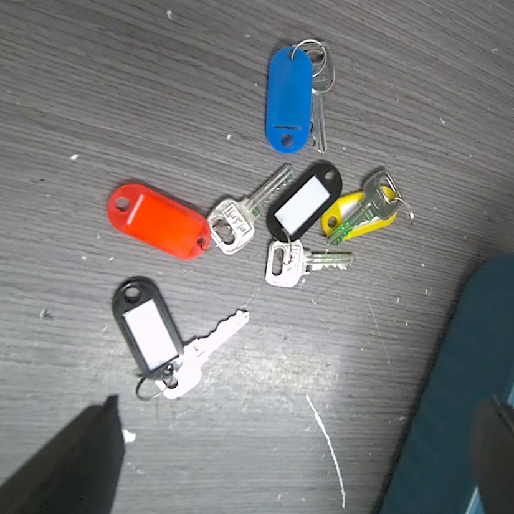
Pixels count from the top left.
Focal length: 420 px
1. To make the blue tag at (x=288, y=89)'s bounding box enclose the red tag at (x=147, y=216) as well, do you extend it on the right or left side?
Left
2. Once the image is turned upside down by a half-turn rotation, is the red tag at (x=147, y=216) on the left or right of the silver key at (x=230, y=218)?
Right
